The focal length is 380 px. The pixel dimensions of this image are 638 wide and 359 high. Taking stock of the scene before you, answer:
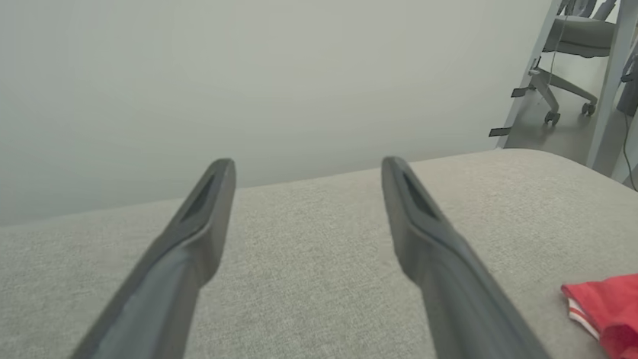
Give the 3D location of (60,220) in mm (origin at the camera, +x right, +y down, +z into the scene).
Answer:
(-244, 40, 336)

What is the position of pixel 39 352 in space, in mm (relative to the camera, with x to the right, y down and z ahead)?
(-164, 102, 211)

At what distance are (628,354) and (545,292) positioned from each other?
0.232 ft

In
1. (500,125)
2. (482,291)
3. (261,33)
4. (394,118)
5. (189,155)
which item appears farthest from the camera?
(500,125)

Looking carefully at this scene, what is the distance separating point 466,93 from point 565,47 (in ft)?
4.414

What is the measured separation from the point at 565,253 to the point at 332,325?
0.815 feet

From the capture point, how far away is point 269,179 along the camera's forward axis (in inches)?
26.05

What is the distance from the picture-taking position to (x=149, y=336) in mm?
61

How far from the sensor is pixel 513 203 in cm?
43.7

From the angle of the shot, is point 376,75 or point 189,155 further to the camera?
point 376,75

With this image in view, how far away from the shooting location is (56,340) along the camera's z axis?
8.63 inches

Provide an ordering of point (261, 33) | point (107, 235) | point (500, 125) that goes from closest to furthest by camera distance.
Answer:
1. point (107, 235)
2. point (261, 33)
3. point (500, 125)

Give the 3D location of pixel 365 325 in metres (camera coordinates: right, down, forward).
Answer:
(0.031, 0.098, 0.262)

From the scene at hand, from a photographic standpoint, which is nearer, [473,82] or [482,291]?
[482,291]

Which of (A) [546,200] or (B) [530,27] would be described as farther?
(B) [530,27]

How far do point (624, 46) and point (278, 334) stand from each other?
1.350 m

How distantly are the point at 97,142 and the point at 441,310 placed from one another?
55.4 cm

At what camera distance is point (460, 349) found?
6.5 cm

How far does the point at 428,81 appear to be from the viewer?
0.689m

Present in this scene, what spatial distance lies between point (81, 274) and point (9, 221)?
37.5 cm

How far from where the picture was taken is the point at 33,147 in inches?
18.60

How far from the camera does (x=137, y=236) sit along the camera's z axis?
12.31 inches

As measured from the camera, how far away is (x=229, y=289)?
27.2cm
